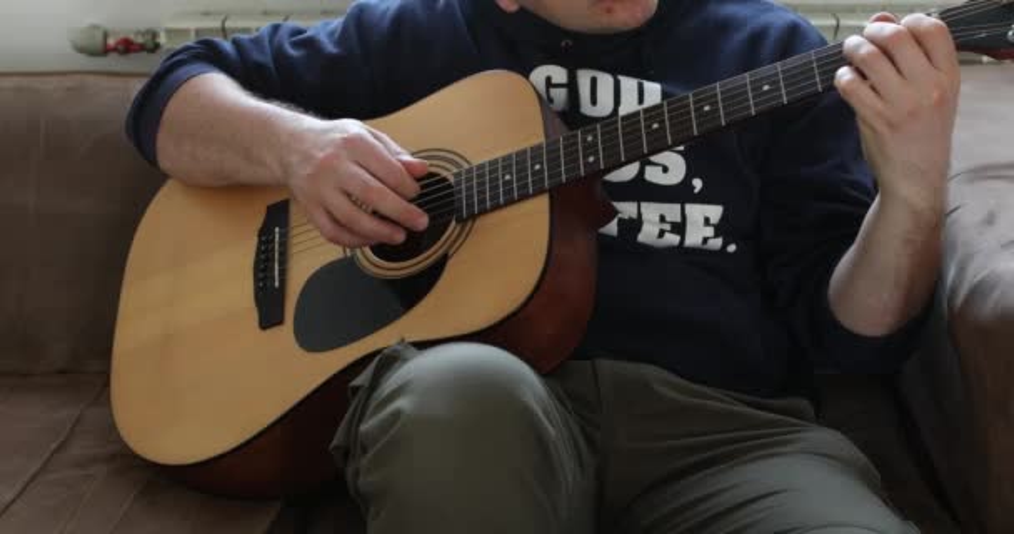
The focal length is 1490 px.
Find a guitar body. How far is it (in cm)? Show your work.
Pixel: (326, 337)
Endpoints: (115, 408), (596, 182)
Size in the image = √((596 − 115)² + (408 − 182)²) = 531 px
Physical size ≈ 52.9 cm
Depth = focal length × physical size ÷ size in the image = 1490 × 52.9 ÷ 531 = 148.4 cm
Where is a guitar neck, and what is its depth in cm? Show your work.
Pixel: (644, 130)
Endpoints: (457, 197), (844, 60)
Size in the image = √((844 − 457)² + (197 − 60)²) = 411 px
Physical size ≈ 39.0 cm
Depth = focal length × physical size ÷ size in the image = 1490 × 39.0 ÷ 411 = 141.4 cm
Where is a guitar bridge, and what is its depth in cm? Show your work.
Pixel: (271, 266)
Endpoints: (266, 329), (276, 202)
Size in the image = √((276 − 266)² + (329 − 202)²) = 127 px
Physical size ≈ 13.2 cm
Depth = focal length × physical size ÷ size in the image = 1490 × 13.2 ÷ 127 = 154.9 cm
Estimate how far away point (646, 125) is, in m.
1.416
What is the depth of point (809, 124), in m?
1.528
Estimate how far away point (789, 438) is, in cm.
144.3
